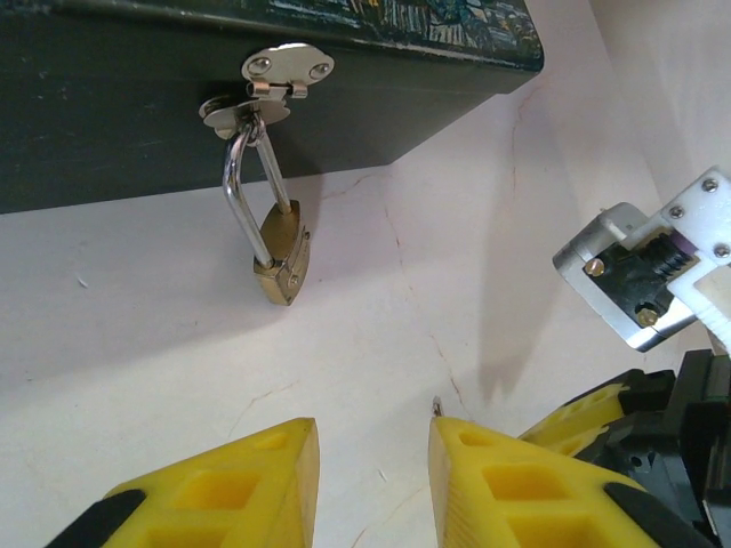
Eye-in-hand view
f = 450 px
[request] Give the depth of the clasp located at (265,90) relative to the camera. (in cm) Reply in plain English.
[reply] 9.9 cm.
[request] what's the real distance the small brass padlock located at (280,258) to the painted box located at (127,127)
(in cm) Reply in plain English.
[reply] About 5.8 cm.
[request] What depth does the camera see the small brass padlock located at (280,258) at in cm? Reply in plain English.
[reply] The small brass padlock located at (280,258) sits about 14.4 cm away.
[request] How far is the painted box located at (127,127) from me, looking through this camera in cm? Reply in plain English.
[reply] About 10.1 cm.
